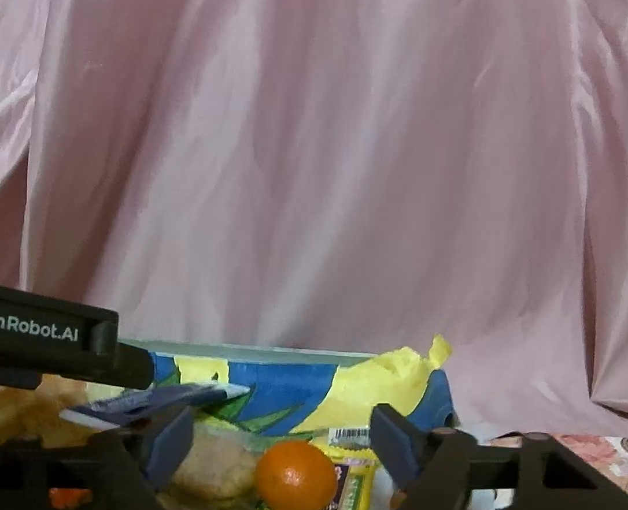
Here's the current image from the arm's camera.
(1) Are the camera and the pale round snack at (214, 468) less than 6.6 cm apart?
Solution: no
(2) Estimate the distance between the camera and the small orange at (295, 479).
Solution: approximately 15.4 cm
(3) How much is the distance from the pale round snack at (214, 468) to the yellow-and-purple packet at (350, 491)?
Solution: approximately 6.4 cm
